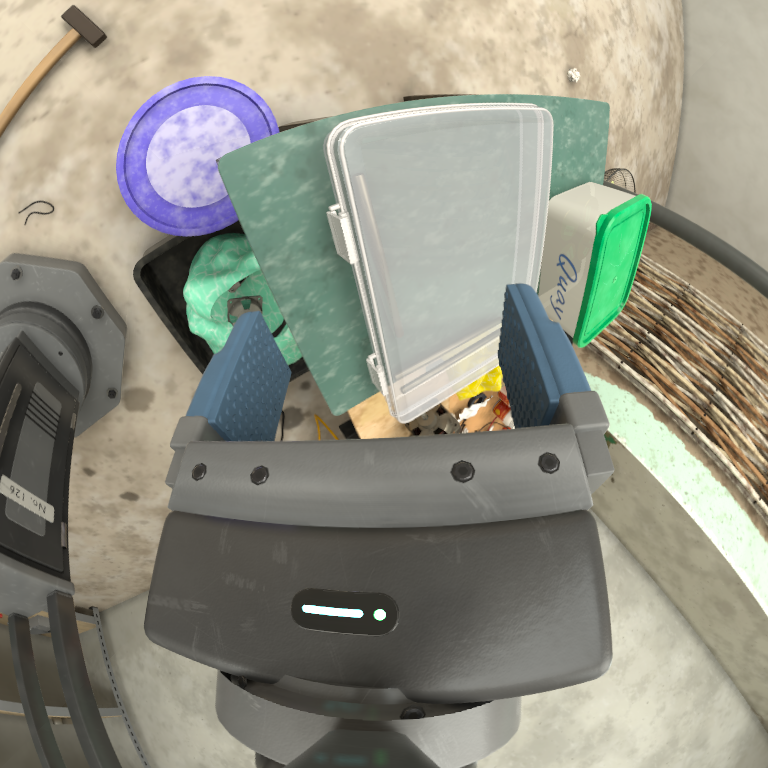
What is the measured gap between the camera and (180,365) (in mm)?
605

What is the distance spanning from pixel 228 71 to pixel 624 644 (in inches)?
69.96

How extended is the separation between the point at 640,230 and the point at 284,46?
0.593 metres

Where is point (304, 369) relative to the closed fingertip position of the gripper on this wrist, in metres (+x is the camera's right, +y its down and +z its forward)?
(-0.169, -0.010, 0.561)

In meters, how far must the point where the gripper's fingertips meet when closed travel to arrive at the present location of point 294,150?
0.133

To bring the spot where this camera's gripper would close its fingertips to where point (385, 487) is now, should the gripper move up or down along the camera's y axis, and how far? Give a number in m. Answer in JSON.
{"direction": "down", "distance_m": 0.041}

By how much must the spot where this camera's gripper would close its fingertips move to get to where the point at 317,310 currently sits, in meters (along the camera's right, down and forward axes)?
(-0.051, -0.035, 0.115)

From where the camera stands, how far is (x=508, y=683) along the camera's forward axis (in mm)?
35

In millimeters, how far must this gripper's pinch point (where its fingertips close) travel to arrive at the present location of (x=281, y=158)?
131

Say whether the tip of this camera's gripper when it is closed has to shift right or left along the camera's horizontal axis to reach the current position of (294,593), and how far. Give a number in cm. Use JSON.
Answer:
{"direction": "left", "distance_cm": 1.6}

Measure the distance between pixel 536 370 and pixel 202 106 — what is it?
39.4 cm

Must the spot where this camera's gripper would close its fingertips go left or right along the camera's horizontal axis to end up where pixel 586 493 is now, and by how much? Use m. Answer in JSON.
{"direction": "right", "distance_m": 0.039}

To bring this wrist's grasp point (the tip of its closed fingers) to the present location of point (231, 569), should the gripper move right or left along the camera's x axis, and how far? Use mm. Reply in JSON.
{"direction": "left", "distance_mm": 30}

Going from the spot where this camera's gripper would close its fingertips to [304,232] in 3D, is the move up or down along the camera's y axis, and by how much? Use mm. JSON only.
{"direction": "up", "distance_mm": 79}

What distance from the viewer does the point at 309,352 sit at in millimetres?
266

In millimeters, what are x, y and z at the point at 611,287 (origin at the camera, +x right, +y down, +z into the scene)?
(279, -118, 329)

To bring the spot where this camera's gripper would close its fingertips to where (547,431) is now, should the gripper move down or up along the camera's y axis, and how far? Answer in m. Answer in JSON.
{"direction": "down", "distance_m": 0.031}

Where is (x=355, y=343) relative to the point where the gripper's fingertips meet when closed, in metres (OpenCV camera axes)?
(-0.025, -0.015, 0.157)

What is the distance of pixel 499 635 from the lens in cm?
4.1

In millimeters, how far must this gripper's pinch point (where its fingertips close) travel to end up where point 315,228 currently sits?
118
